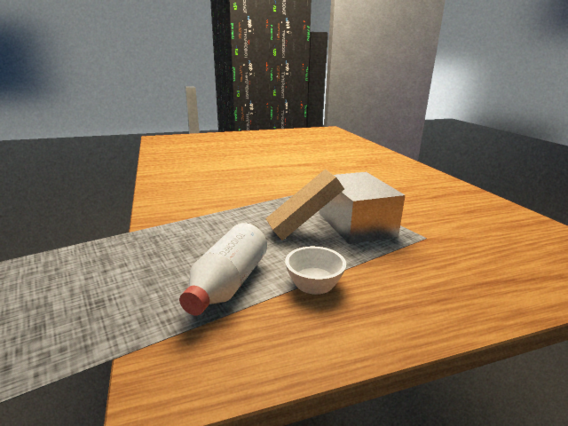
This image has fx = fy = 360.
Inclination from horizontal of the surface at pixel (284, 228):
90 degrees
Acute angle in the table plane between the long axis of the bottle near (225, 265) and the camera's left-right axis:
71 degrees
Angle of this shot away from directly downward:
66 degrees
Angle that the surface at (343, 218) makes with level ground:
90 degrees
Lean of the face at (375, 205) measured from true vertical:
0 degrees
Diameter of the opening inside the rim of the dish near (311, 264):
3 inches
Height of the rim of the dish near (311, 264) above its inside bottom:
1 inch
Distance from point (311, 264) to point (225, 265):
5 inches
